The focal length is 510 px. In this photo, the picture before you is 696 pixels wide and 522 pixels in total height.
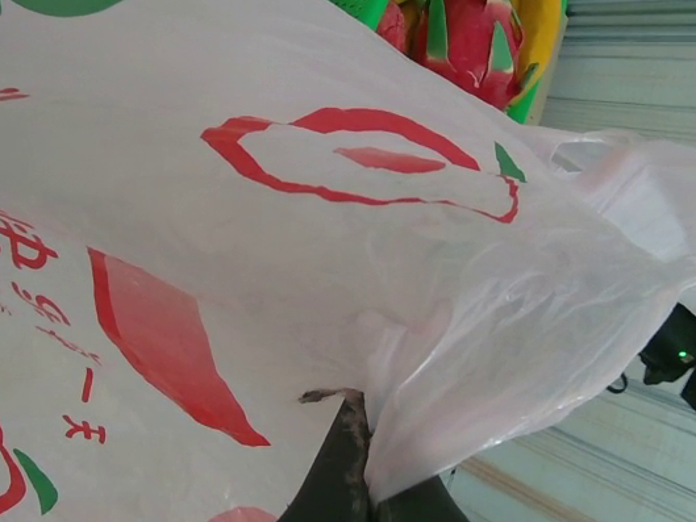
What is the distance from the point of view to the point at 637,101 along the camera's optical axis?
76.9 centimetres

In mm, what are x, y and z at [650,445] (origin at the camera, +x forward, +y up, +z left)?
(729, -264, -435)

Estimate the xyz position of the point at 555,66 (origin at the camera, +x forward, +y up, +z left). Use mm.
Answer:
(847, 332, -355)

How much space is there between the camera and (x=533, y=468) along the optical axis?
828 mm

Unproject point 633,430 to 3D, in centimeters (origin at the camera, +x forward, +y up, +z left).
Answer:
(74.4, -24.8, -41.8)

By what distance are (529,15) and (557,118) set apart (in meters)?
0.385

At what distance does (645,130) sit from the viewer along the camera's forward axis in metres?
0.760

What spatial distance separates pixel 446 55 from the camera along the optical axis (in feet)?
1.323

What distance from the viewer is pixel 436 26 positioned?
1.327 ft

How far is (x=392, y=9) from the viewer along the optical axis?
400 mm

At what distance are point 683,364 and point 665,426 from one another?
442 mm

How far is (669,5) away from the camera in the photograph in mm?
723

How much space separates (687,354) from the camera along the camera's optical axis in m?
0.360

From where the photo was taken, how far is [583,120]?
818 mm

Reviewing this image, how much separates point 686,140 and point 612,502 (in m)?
0.545
